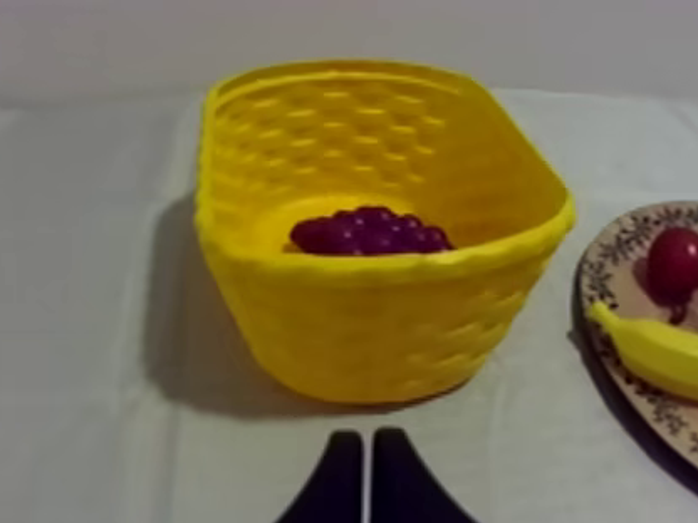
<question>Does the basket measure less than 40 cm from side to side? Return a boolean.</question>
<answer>true</answer>
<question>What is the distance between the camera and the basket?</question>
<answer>roughly 30.2 cm</answer>
